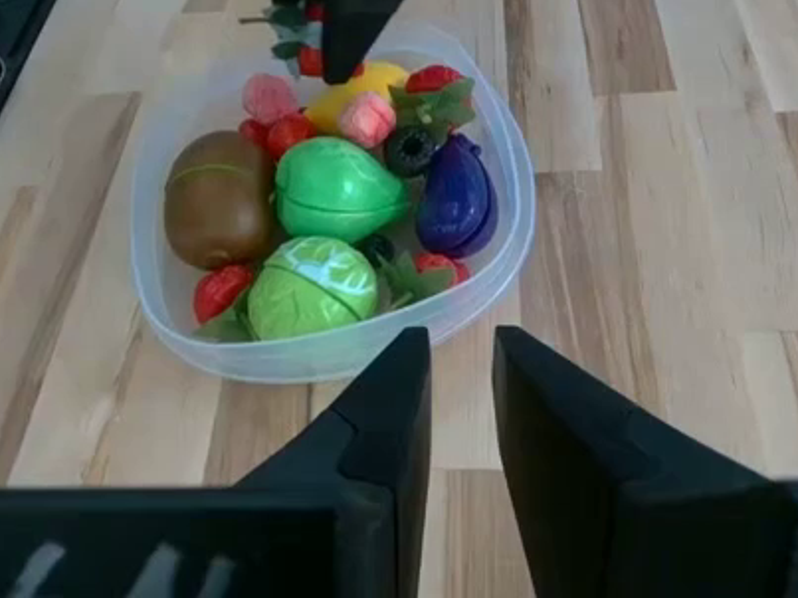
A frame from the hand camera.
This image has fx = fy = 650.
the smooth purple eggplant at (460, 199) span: 2.2 inches
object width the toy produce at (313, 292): 2.1 inches
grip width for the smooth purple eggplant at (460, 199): 1.2 inches
